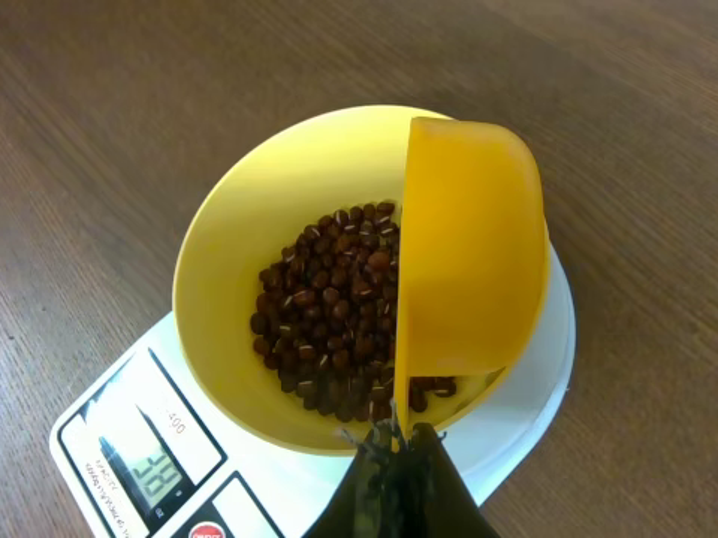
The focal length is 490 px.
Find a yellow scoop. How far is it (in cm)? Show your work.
Position in the image: (474, 268)
Opposite edges: (469, 374), (480, 124)
Apparent size = √((480 - 469)² + (374 - 124)²) = 250 px
Real size ≈ 5.7 cm
Distance from the camera = focal length × real size / apparent size = 490 × 5.7 / 250 = 11.2 cm
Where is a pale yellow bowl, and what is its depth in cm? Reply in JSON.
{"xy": [328, 166], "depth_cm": 18.8}
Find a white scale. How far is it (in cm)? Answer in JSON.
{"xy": [171, 475], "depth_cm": 19.6}
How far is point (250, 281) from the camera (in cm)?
18.6
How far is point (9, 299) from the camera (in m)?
0.265
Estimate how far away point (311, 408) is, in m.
0.172
